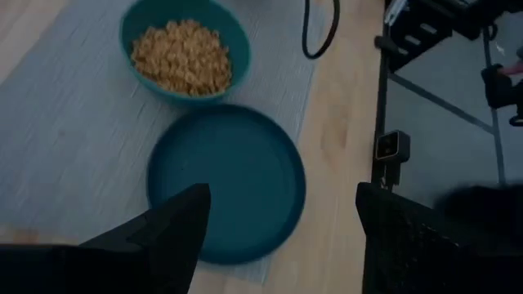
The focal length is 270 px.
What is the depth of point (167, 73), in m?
0.309
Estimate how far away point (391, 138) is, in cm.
42.2
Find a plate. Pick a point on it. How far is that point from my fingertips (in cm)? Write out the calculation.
Where the fingertips would meet: pixel (287, 195), depth ≈ 11.0 cm
Plate: pixel (225, 184), depth ≈ 34.2 cm
Forward = object depth − fingertip depth = 34.2 − 11.0 = 23.2 cm
Right of the fingertips ≈ -5.8 cm
Down from the fingertips ≈ 2.6 cm
Total distance = √(forward² + right² + down²) = √(23.2² + (-5.8)² + 2.6²) = 24.1 cm
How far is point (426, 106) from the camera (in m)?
1.897
